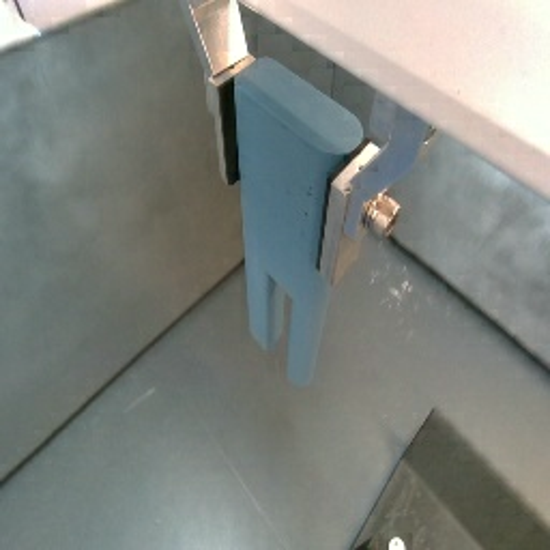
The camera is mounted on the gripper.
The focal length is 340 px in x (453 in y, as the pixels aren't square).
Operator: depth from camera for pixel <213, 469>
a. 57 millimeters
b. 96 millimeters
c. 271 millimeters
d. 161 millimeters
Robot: c.
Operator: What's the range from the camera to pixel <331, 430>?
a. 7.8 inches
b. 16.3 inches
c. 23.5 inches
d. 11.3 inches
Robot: d.
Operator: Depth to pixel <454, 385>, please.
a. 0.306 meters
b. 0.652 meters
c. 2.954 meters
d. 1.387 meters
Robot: a.
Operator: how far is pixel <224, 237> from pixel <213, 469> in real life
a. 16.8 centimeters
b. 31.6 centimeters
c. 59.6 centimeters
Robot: a.
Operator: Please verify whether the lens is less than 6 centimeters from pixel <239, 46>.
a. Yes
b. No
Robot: b.
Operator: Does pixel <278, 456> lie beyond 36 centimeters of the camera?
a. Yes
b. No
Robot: b.
